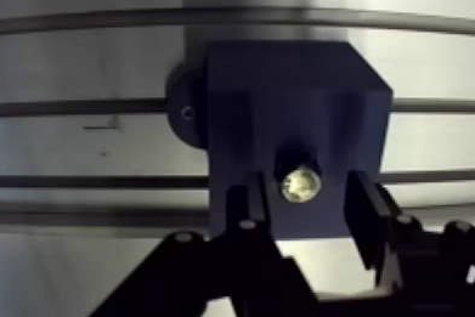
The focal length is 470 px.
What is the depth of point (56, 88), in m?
0.246
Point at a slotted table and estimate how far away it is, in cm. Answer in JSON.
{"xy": [16, 57], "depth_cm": 23.7}
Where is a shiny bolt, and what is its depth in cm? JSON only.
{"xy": [299, 184], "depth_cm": 18.0}
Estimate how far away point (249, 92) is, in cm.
17.3
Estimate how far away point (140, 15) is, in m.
0.235
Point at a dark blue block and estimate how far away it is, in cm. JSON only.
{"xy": [295, 106], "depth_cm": 17.5}
